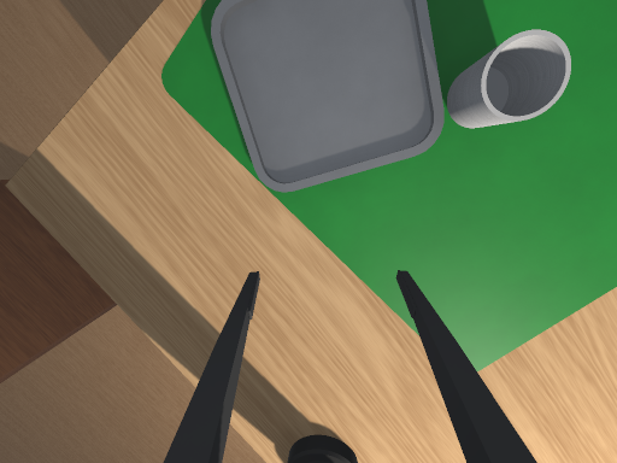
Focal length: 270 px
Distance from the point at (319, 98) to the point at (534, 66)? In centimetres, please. Approximately 15.0 cm.
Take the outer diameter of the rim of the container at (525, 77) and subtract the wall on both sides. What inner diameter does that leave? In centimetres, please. Approximately 4.4 cm.
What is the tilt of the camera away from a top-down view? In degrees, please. Approximately 17 deg.
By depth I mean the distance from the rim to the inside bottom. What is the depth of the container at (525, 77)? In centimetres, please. Approximately 5.5 cm.
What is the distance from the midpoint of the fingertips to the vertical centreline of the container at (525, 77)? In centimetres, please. Approximately 15.3 cm.
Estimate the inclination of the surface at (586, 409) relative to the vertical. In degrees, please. Approximately 90 deg.
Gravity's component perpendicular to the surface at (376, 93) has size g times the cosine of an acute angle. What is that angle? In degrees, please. Approximately 0 deg.
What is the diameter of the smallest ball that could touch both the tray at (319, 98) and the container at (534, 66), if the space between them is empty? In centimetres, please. Approximately 0.6 cm.
